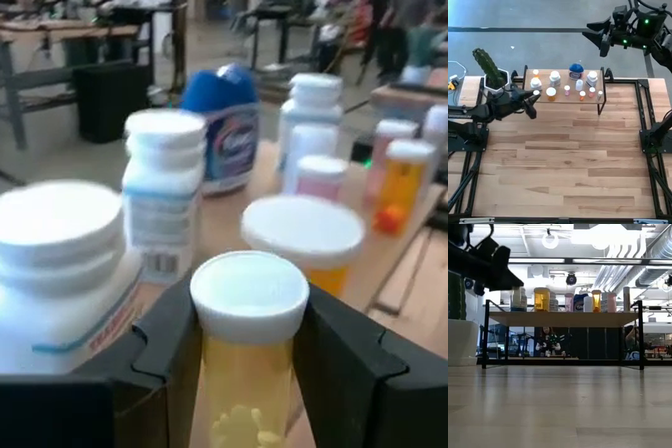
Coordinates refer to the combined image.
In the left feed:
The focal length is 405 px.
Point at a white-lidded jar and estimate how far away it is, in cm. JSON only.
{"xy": [303, 237], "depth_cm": 14.2}
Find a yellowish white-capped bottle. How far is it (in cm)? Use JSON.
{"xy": [249, 355], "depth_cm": 9.0}
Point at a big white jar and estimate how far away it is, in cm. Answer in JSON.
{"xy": [56, 280], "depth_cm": 10.2}
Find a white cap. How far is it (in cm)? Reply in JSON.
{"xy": [249, 293], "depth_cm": 8.9}
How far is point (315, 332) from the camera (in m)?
0.08
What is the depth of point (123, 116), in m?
3.37
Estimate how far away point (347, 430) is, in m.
0.07
